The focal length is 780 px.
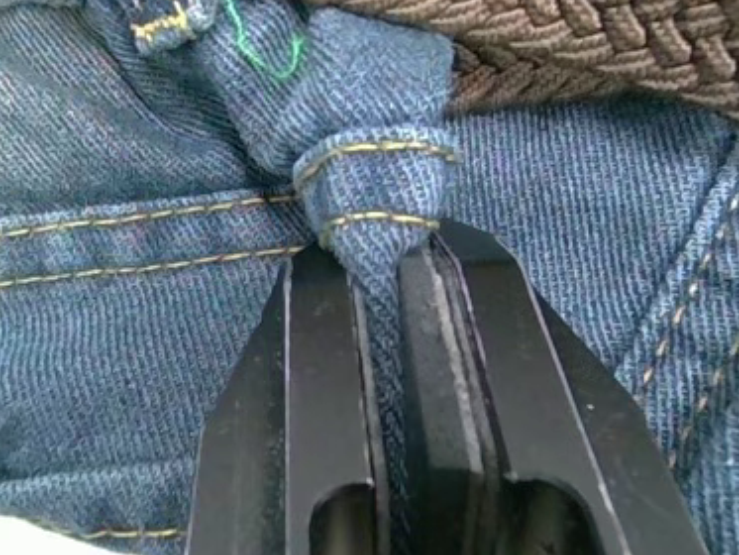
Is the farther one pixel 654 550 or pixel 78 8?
pixel 78 8

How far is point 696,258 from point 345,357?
0.05 metres

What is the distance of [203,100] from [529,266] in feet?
0.15

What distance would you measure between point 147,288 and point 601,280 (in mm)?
58

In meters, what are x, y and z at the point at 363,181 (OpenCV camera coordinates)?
(-0.001, -0.010, 0.079)

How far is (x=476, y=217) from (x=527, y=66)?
0.78 inches

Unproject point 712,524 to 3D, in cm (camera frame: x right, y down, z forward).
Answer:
(3.7, 2.6, 8.7)

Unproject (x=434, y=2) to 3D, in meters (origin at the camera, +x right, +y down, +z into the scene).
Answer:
(0.007, -0.030, 0.082)

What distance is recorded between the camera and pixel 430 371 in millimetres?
67

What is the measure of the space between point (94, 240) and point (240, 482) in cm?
5.0

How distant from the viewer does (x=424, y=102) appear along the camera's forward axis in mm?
82

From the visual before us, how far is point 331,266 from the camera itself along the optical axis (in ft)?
0.26

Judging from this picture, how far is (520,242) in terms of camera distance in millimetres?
100

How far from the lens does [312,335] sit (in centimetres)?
7.0

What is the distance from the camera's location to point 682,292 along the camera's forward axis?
0.09 m

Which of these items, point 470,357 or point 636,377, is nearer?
point 470,357

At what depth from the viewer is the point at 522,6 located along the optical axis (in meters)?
0.08

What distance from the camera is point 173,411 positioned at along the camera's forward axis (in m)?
0.10

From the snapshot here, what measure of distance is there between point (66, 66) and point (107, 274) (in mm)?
28

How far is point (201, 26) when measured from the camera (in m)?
0.08
